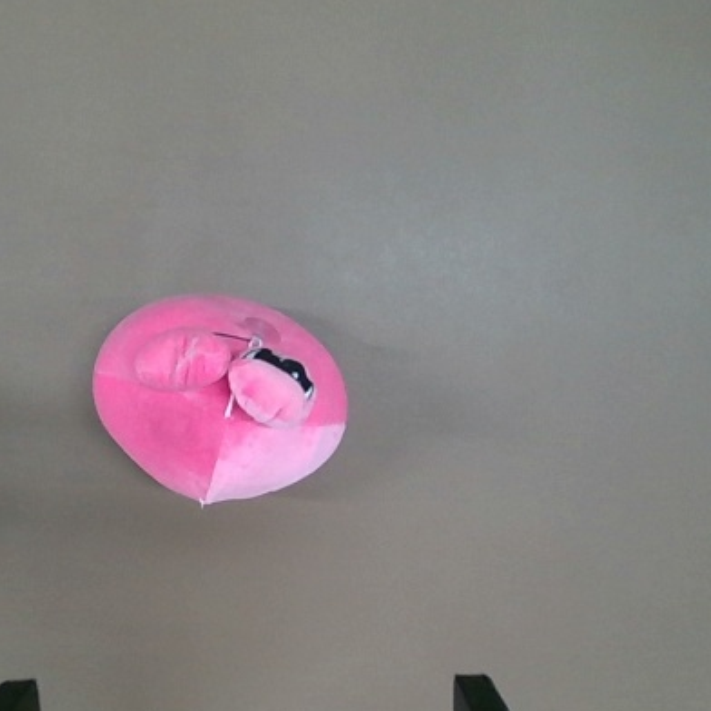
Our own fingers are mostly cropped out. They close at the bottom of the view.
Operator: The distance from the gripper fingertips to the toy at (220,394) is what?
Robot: 11.9 inches, roughly.
